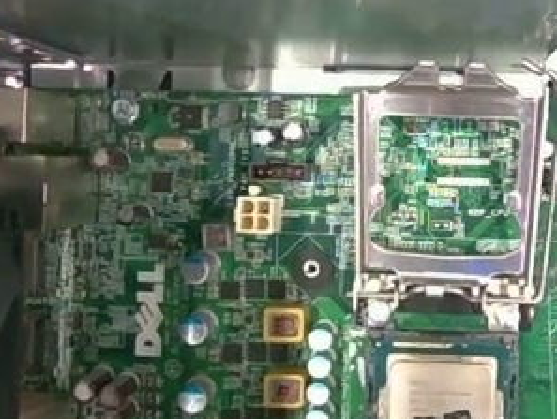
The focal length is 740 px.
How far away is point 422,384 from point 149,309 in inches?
3.20

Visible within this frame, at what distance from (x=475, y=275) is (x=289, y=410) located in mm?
65

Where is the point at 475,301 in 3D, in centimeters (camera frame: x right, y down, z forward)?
(5.5, 2.6, 20.2)

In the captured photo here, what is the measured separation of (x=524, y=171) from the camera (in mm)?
191

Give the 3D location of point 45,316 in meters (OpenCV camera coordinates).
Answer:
(-0.066, 0.030, 0.230)

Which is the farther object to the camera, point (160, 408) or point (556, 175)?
point (160, 408)

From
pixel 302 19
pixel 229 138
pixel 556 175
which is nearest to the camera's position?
pixel 302 19

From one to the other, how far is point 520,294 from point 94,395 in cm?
12.0

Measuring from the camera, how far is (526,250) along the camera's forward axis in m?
0.19

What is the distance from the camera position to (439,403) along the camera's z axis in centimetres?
20.2

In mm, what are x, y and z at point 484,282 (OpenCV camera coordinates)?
(56, 20, 199)

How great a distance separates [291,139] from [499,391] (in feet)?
0.29

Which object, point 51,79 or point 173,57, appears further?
point 51,79

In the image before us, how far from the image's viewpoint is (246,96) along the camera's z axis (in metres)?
0.22

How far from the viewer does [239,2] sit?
0.463ft

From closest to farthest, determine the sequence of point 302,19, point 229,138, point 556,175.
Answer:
point 302,19
point 556,175
point 229,138

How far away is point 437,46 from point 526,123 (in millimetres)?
34

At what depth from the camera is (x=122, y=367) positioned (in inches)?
8.92

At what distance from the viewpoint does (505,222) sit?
0.20m

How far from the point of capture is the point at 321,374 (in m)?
0.21

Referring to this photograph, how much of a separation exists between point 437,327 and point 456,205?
1.36 inches

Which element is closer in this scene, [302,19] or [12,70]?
[302,19]

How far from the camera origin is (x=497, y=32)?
15.3cm
